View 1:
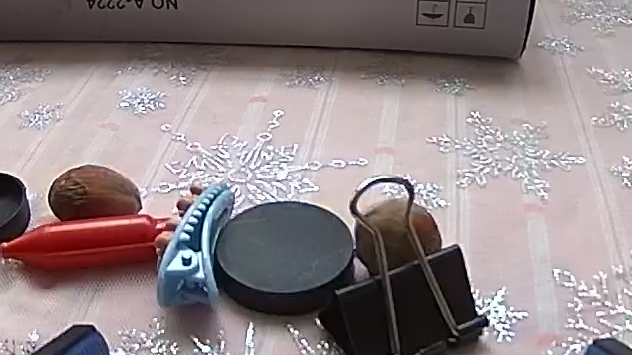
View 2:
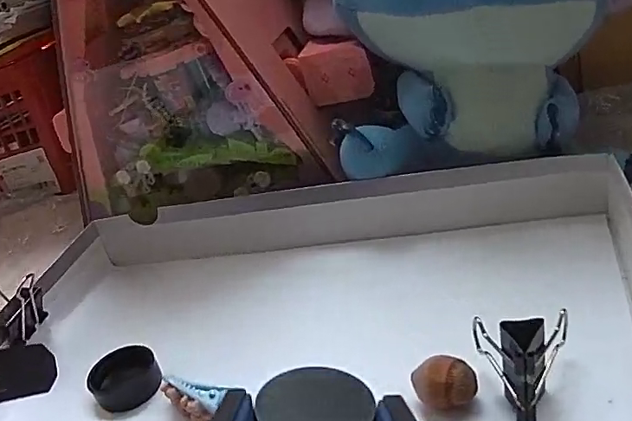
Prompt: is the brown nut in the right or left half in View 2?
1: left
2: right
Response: 2

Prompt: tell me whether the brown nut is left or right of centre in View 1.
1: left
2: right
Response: 1

